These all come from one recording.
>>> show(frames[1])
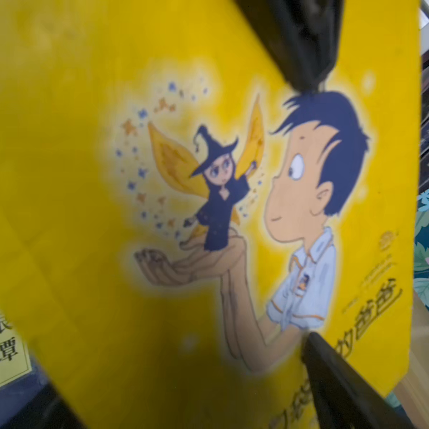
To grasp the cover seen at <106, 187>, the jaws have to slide left.
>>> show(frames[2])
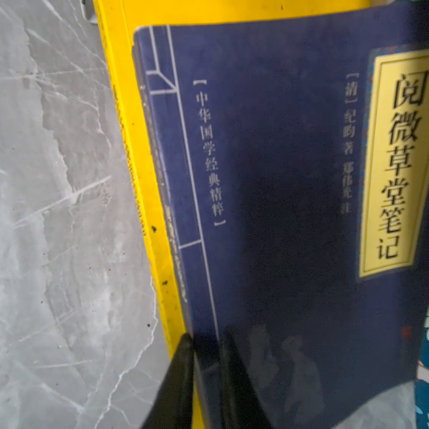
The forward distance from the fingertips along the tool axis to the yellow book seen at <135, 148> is 2.9 cm.
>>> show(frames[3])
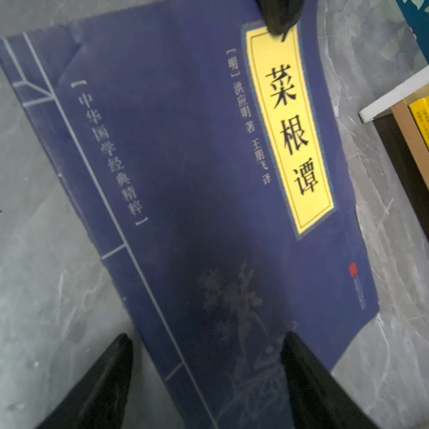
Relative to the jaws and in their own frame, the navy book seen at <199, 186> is 0.1 cm to the left, 5.0 cm up and 3.3 cm forward.
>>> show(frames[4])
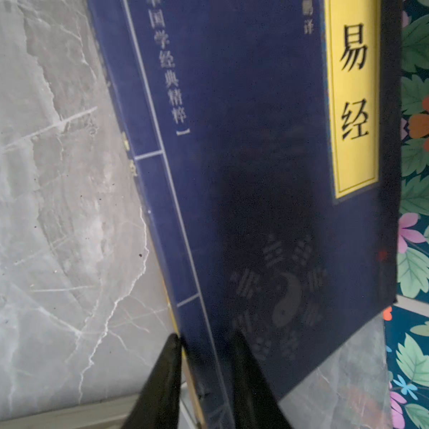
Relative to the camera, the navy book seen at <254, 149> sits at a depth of 9.5 cm.
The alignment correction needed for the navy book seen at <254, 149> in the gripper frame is 2.1 cm to the right and 6.5 cm up.
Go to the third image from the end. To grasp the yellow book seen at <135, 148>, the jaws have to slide left.
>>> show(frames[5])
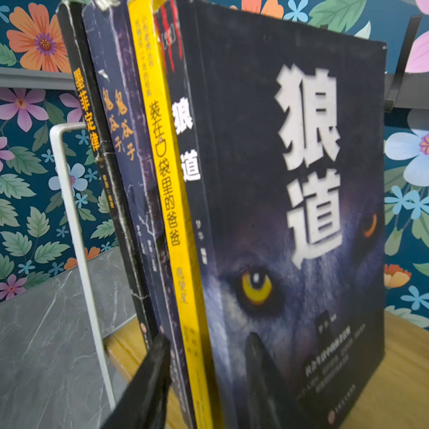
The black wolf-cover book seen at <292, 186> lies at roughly 12.0 cm from the camera.
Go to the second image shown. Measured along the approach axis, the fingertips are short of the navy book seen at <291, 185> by 2.6 cm.
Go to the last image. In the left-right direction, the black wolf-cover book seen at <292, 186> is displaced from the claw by 4.5 cm to the right.
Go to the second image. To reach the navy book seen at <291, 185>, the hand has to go right.
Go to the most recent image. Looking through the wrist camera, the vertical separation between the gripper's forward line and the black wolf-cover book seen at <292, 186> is 4.4 cm up.
